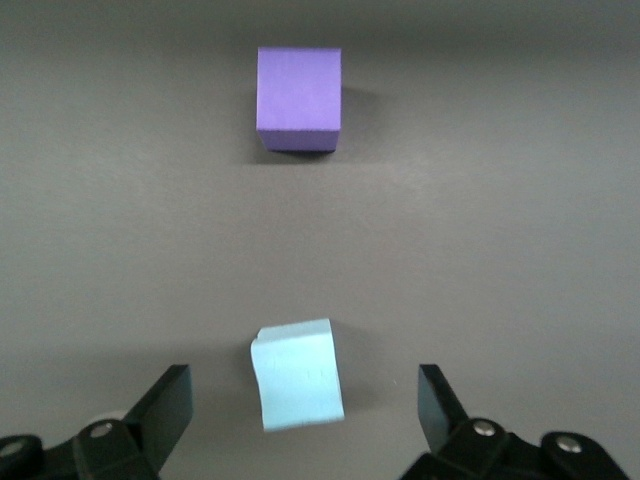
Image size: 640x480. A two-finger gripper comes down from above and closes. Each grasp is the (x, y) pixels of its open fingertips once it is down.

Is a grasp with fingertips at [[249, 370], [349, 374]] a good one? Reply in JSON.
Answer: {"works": true}

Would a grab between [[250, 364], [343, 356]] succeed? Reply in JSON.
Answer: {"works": true}

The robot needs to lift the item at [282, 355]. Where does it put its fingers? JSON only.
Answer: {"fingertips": [[249, 375], [349, 360]]}

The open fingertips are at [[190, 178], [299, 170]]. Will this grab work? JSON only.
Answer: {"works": false, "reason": "misses"}

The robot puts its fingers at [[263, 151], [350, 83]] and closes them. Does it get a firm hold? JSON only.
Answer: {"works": true}

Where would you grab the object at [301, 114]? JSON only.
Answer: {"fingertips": [[249, 105], [351, 106]]}

